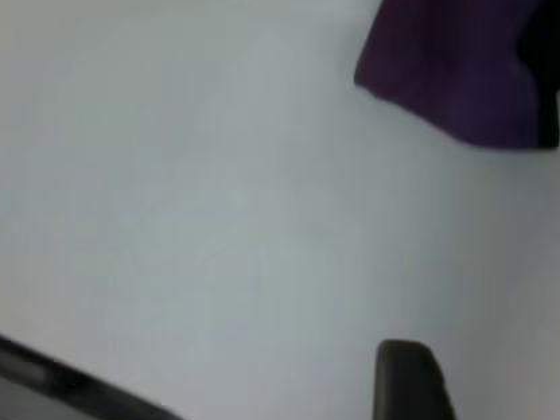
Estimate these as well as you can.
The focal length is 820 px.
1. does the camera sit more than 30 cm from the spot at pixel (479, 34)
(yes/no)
yes
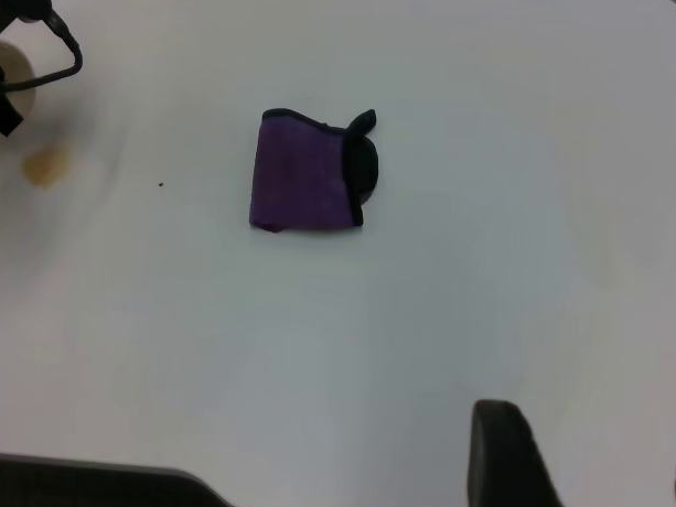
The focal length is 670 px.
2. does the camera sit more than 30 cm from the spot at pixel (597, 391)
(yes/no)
yes
